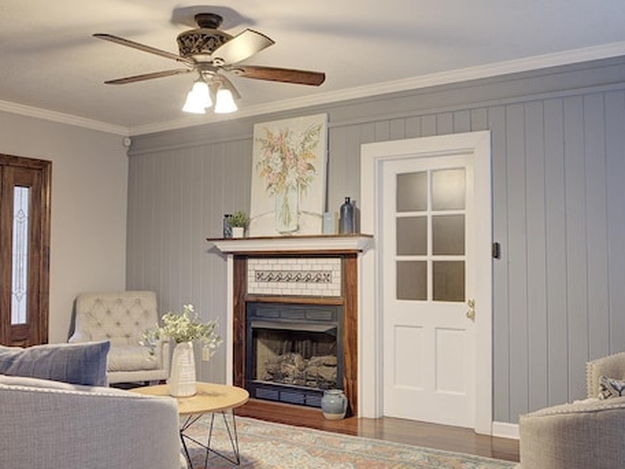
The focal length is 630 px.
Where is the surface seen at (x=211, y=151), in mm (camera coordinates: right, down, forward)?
(-928, -768, 5867)

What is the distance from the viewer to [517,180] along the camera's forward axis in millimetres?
4207

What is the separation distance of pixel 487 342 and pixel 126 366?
9.31 feet

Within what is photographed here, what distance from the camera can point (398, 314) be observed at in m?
4.79

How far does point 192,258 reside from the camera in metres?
5.94

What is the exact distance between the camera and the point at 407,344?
4.75m

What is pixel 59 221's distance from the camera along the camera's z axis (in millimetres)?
5889

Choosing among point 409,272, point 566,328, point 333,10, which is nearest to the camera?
point 333,10

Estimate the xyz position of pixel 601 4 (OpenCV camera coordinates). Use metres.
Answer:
(1.53, -1.22, 3.25)

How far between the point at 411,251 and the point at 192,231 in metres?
2.24

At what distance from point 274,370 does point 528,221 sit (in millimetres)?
2523

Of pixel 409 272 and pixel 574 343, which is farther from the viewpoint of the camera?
pixel 409 272

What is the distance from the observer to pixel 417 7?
10.9ft

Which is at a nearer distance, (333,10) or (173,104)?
(333,10)

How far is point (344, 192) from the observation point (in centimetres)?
503

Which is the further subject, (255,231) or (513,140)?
(255,231)

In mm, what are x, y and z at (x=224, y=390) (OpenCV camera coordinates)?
(-503, 889, 3638)

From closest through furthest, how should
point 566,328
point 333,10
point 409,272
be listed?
point 333,10 < point 566,328 < point 409,272

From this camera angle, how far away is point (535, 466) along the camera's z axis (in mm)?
1848

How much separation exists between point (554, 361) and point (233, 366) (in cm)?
274

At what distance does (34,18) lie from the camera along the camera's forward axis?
3.56m

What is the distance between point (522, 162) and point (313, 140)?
175cm

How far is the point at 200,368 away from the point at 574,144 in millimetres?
3736
